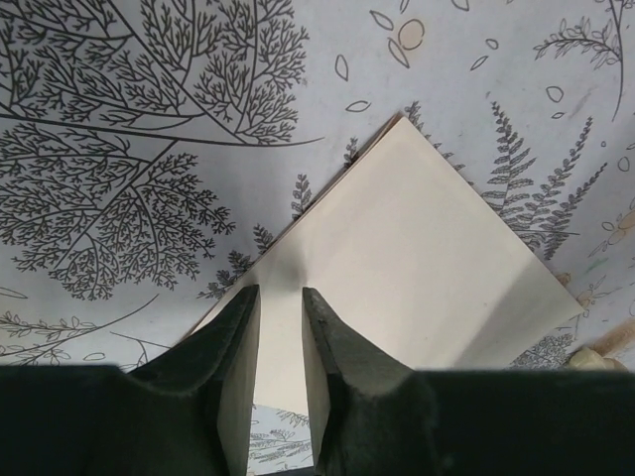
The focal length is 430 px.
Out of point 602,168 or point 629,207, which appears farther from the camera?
point 629,207

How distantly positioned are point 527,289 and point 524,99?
106mm

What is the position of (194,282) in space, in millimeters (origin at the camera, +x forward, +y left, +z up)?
(136, 40, -14)

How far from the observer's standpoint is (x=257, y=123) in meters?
0.110

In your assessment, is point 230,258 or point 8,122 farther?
point 230,258

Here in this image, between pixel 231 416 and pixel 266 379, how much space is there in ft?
0.356

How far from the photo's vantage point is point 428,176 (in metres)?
0.143

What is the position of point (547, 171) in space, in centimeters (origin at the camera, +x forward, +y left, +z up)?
(16.2, -8.3, 2.4)

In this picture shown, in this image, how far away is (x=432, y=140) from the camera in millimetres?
134

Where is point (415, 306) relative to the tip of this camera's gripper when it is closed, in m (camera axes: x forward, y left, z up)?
(0.040, -0.056, -0.010)

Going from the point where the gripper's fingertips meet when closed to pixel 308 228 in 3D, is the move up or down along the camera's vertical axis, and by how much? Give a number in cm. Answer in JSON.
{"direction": "up", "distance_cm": 2.3}

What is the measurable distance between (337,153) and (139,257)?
6.6 cm

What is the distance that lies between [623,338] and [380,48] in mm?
286

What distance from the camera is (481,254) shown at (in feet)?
0.591

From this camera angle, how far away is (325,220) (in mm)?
139

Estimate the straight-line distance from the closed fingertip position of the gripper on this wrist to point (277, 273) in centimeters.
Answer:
0.8

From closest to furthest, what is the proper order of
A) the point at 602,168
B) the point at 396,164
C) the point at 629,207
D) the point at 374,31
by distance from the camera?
the point at 374,31 → the point at 396,164 → the point at 602,168 → the point at 629,207

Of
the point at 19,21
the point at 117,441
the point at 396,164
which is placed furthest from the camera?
the point at 396,164

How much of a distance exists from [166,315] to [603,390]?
13.1 cm

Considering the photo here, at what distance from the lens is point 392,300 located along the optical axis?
7.09 inches

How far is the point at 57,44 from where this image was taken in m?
0.084

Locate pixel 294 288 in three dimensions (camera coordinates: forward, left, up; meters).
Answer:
(0.154, 0.009, -0.018)

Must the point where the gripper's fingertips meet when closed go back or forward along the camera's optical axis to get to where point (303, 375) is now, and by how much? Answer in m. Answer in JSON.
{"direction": "forward", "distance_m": 0.044}

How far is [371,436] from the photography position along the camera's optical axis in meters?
0.049

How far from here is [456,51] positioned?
11.8 centimetres

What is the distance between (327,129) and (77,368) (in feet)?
0.320
